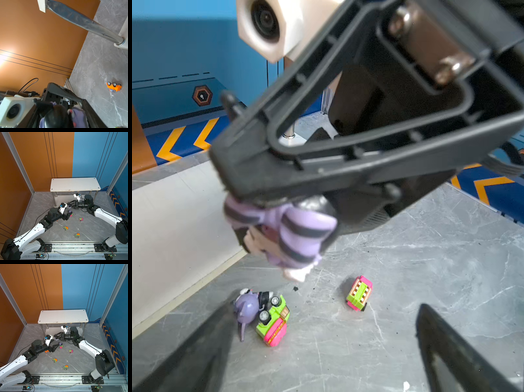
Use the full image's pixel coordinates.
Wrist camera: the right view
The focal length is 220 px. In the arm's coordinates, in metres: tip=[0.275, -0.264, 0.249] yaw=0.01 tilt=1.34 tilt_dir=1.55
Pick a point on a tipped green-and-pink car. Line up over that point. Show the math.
Tipped green-and-pink car: at (275, 322)
Going straight down, the gripper lands at: (322, 318)
Offset right in the picture ≈ -0.031 m
Offset up in the picture ≈ 0.076 m
Picture right, in the arm's axes = (cos(yaw), sin(yaw)) = (cos(0.01), sin(0.01)) = (1.000, 0.010)
Picture up, in the arm's axes = (-sin(yaw), cos(yaw)) = (-0.010, 1.000)
Move = offset right × picture right + offset up × picture up = -0.031 × (1.000, 0.010) + 0.076 × (-0.010, 1.000) = (-0.032, 0.076) m
Target = tip + move = (0.275, -0.264) + (-0.032, 0.076) = (0.243, -0.188) m
Distance to move = √((-0.032)² + 0.076²) = 0.082 m
Lined up to begin with (within 0.02 m)? 0.082 ≥ 0.02, so no
